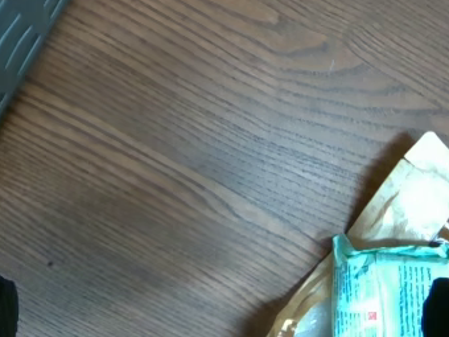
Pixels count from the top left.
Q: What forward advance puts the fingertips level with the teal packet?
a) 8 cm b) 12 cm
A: b)
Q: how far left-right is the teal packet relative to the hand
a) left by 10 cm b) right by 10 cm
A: b)
